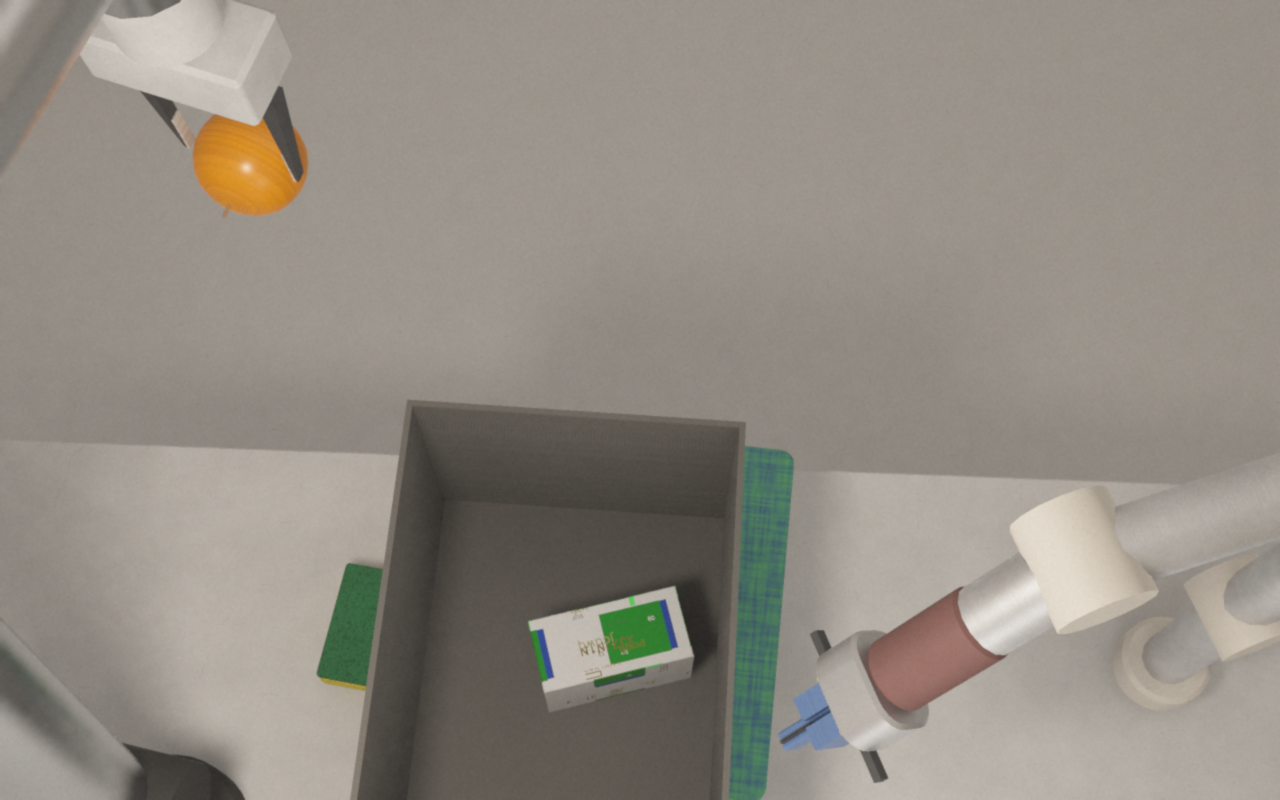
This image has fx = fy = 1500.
[request] depth from camera for the box @ 612,648
Tell me briefly.
[reply] Looks like 1.22 m.
[request] Give me the range from the camera to the surface at 248,135. Answer in a sentence.
[reply] That's 1.04 m.
[request] Tell me the distance from the viewpoint to the surface at 597,553. Answer in a sentence.
[reply] It's 1.33 m away.
[request] Depth of the surface at 293,79 from the viewer? Answer in a sentence.
[reply] The camera is 2.35 m from the surface at 293,79.
[request] How far is the surface at 482,426 from where the picture was taken? Tell me briefly.
[reply] About 1.18 m from the camera.
[request] Looking at this photo, what's the depth of the surface at 637,432? Tell me briefly.
[reply] About 1.17 m.
[request] How far does the box @ 612,648 sit from the surface at 482,426? Tell me briefly.
[reply] Straight line: 0.21 m.
